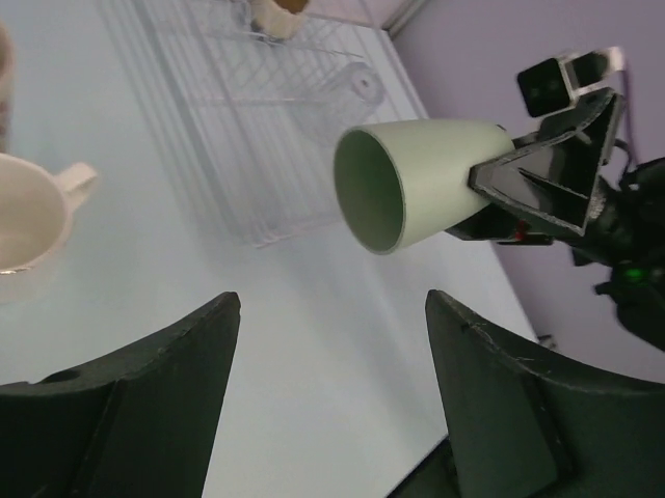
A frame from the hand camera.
Question: Suppose a calibration error shifted a marker from the cup @ x=402, y=170 to the white handled mug @ x=40, y=201. In which direction is the shift, left or right?
(A) left
(B) right
Answer: (A) left

Question: If the photo were cut vertically halfway between the white handled mug @ x=40, y=201 and the cup @ x=402, y=170, would the white handled mug @ x=40, y=201 be on the left or right piece?
(A) left
(B) right
Answer: (A) left

